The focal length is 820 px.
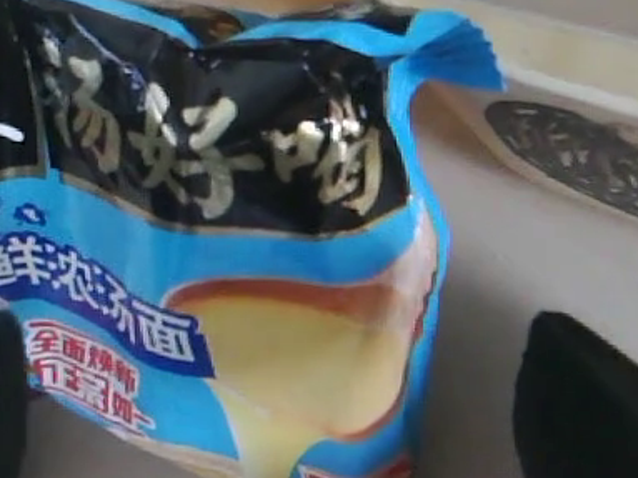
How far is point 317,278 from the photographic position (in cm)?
15.5

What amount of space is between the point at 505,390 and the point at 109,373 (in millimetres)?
124

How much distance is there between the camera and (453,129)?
0.812 feet

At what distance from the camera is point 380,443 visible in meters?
0.180

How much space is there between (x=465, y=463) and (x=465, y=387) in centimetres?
1.9

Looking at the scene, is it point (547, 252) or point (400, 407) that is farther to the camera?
point (547, 252)

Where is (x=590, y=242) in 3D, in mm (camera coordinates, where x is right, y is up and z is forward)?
(70, 0, 219)

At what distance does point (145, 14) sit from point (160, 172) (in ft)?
0.094

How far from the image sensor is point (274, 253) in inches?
6.01

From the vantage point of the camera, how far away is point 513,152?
19.2cm

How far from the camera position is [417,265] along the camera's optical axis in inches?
6.41

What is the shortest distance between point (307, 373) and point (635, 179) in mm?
76

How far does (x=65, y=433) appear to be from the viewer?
0.894 feet

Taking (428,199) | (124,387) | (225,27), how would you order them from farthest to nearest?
(124,387) → (428,199) → (225,27)

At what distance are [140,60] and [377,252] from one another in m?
0.055

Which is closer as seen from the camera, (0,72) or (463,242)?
(0,72)

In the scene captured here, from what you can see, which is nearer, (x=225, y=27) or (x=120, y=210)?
(x=225, y=27)

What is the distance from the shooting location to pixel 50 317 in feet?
0.689

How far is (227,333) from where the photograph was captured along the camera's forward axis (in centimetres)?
17.2

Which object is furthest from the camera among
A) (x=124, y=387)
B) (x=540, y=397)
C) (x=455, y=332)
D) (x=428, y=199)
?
(x=455, y=332)

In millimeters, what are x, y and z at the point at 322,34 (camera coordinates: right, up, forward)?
(1, 32, 128)

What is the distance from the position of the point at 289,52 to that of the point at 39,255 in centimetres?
9.8

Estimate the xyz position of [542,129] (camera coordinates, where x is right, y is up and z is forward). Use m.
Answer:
(0.044, 0.022, 0.163)
